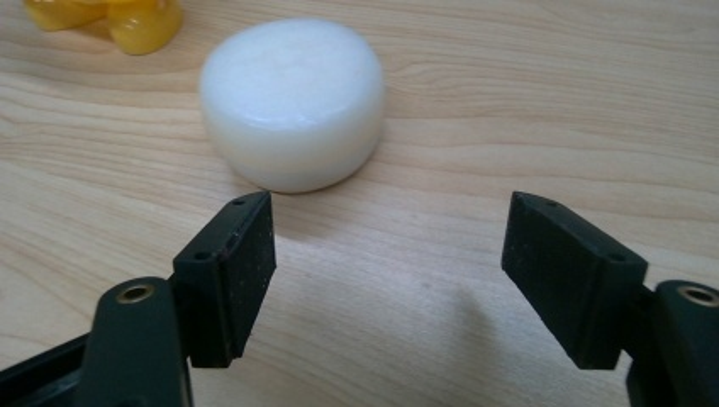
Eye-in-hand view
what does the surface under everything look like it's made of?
light wood or wood-look laminate
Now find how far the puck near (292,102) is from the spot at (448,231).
69 mm
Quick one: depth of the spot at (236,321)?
68 mm
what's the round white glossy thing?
a thick puck-shaped object
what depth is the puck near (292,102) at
117 mm
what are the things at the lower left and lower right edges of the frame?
Those are the black jaws of the gripper.
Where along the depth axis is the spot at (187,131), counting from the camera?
160 mm
